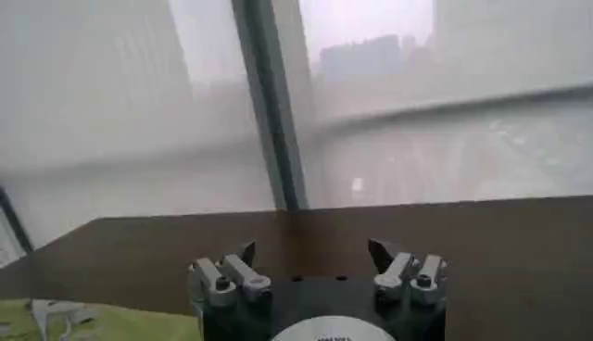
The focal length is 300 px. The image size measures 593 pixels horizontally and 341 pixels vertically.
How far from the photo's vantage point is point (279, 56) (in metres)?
0.727

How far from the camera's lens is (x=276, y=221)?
62.0 centimetres

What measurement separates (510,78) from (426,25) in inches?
7.98

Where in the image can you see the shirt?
[111,324]

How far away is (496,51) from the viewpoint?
0.603 meters

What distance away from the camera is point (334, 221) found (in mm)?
576

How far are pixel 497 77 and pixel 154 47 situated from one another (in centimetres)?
82.1

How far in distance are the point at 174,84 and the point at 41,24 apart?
0.429 metres

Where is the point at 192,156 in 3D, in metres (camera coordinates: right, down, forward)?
(-0.305, -0.054, 0.867)

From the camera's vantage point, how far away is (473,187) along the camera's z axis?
2.312 feet

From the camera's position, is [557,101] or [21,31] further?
[21,31]

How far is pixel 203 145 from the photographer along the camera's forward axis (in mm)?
850

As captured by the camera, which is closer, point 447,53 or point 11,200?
point 447,53

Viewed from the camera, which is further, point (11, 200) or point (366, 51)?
point (11, 200)

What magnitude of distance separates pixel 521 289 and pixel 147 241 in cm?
66.9

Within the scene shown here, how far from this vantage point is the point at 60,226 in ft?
3.527

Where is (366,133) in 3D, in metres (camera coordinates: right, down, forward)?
(0.164, -0.099, 0.733)

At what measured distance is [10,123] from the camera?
38.82 inches
